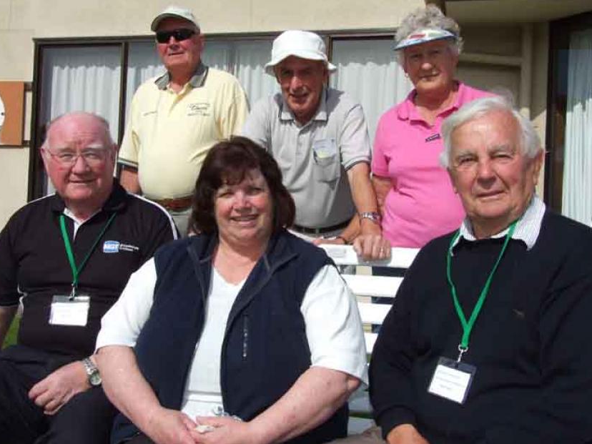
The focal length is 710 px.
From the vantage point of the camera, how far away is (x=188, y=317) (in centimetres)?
243

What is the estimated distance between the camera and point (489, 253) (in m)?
2.28

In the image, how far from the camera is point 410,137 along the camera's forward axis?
3.31 meters

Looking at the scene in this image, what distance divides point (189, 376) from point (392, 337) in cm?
70

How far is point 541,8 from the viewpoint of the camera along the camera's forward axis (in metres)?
5.97

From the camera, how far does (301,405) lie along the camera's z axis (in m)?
2.22

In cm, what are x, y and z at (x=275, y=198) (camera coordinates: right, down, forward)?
(-7, -9, 260)

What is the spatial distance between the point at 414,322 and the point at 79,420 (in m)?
1.24

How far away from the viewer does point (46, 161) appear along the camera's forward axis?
3069mm

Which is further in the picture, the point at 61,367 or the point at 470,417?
the point at 61,367

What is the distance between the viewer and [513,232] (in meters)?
2.23

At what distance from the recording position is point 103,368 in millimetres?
2484

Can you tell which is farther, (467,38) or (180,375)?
(467,38)

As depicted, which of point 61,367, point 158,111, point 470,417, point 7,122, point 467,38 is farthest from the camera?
point 7,122

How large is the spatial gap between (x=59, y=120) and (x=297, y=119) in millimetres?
1133

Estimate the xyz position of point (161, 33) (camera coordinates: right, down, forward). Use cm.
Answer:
(-72, -101, 380)

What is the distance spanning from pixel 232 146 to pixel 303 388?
2.96ft

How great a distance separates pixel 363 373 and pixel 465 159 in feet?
2.55

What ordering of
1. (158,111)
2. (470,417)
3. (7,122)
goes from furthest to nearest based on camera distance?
1. (7,122)
2. (158,111)
3. (470,417)

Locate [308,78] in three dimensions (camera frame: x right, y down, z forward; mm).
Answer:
(60, -692, 3426)

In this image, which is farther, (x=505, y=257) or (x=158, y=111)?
(x=158, y=111)

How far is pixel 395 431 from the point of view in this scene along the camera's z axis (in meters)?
2.28

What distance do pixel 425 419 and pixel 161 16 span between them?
2.57 meters
